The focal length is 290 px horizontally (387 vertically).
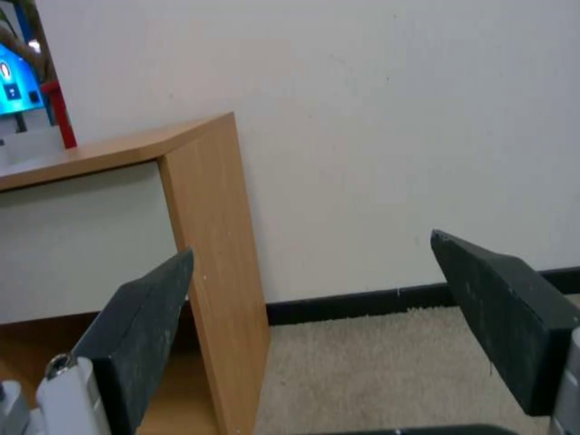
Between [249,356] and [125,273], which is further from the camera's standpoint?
[249,356]

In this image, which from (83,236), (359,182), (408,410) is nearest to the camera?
(83,236)

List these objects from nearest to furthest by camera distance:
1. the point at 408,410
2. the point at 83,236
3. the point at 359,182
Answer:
1. the point at 83,236
2. the point at 408,410
3. the point at 359,182

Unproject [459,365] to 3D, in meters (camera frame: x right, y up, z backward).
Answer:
(0.372, -0.244, -0.648)

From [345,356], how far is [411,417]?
0.599 ft

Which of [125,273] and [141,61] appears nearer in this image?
[125,273]

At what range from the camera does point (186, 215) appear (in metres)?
0.397

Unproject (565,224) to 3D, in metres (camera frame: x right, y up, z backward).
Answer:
(0.673, -0.011, -0.719)

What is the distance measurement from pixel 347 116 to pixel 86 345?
0.666m

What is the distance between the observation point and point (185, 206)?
1.291 ft

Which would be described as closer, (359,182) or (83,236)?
(83,236)

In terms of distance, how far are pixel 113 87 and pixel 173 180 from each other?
47.0 centimetres

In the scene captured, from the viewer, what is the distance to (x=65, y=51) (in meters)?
0.685

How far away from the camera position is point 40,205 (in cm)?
39.8

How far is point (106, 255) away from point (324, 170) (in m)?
0.477

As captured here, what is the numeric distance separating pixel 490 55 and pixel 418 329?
50.1 cm

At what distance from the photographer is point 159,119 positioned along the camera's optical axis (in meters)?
0.711

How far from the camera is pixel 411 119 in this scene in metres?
0.677

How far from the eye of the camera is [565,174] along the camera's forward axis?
68.6cm

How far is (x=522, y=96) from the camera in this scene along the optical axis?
647 mm

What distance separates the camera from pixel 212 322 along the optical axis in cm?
44.4

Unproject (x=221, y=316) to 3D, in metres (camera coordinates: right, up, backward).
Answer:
(-0.113, -0.119, -0.481)

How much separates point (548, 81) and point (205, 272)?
767 mm
